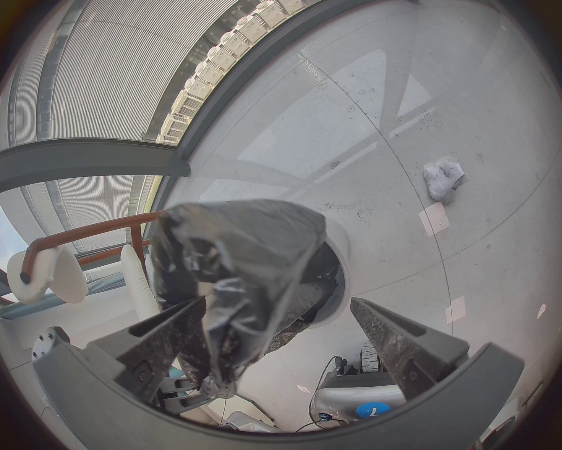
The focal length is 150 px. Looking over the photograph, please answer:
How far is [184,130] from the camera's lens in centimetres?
67.3

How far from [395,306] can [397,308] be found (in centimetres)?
1.3

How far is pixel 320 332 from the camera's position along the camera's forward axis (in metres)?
0.514

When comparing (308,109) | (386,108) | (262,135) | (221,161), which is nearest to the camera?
(386,108)

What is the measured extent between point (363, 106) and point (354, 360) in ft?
2.917

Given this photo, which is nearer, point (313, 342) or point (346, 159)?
point (346, 159)

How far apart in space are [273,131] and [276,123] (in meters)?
0.031

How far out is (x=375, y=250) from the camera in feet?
1.313

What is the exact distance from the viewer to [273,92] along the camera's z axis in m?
0.472

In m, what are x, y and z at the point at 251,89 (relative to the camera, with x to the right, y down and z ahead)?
(-0.126, -0.575, 0.514)

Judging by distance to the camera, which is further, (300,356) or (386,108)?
(300,356)

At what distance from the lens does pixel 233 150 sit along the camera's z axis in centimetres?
60.1

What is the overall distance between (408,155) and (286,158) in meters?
0.371

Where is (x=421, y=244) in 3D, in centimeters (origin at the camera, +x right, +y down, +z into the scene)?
(39.0, 5.3, 33.3)

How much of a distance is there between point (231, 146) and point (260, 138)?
15.8 centimetres

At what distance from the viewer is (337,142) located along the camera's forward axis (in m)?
0.408

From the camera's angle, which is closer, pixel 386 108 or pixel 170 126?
pixel 386 108

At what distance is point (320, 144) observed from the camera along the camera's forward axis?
0.432 m

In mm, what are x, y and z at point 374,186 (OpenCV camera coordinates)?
(259, -108, 381)

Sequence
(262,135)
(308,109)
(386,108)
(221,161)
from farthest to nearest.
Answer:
(221,161)
(262,135)
(308,109)
(386,108)

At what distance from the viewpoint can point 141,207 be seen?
3.363ft

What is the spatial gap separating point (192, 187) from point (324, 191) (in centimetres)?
72.9

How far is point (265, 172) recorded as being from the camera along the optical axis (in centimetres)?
53.8
